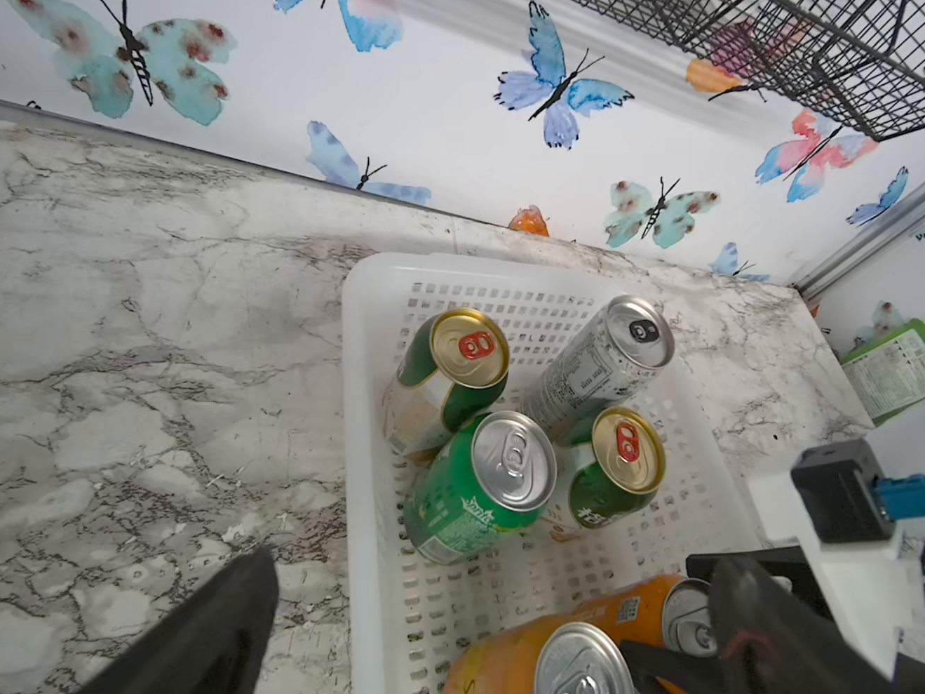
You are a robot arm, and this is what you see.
If the gripper shifted slightly right, as seen from its camera, would its distance to the silver can at (618, 350) become smaller or larger?
Answer: smaller
Would you be wrong to say the silver can at (618, 350) is in neither the centre nor the right of the picture?
Answer: yes
